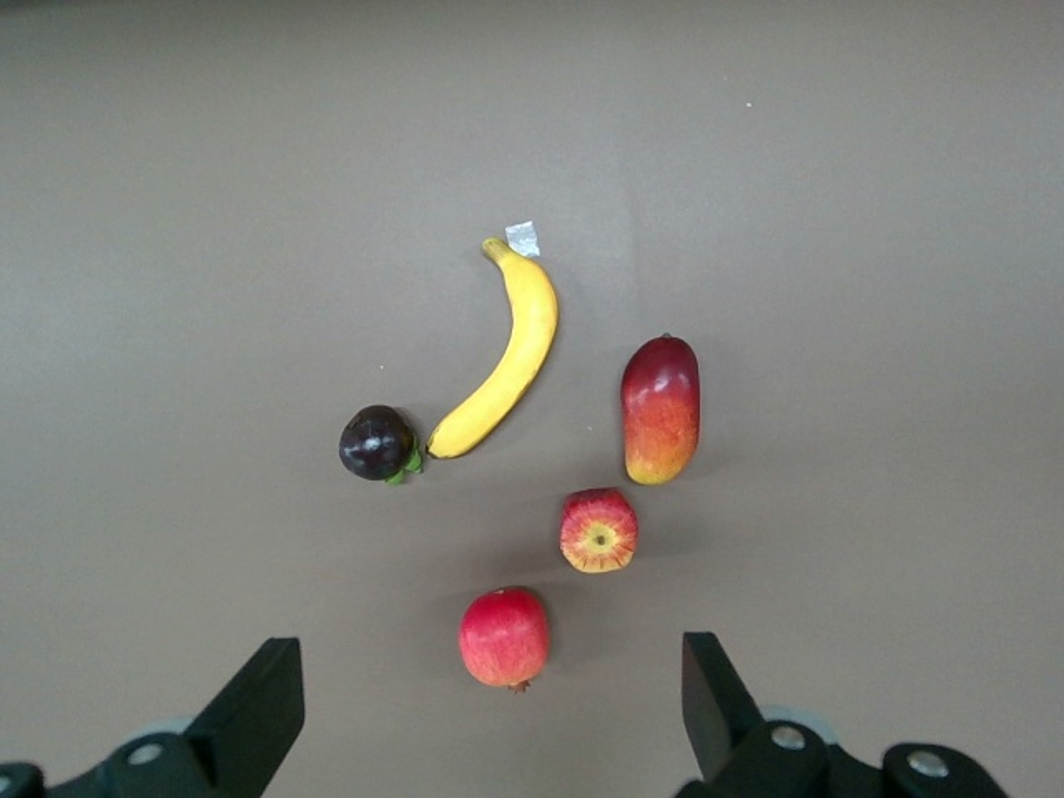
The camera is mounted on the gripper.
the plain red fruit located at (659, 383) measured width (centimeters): 6
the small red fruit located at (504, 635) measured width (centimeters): 7
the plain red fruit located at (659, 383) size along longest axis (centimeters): 12
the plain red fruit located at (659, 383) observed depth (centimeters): 49
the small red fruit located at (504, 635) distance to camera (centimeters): 52
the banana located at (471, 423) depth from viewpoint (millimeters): 529
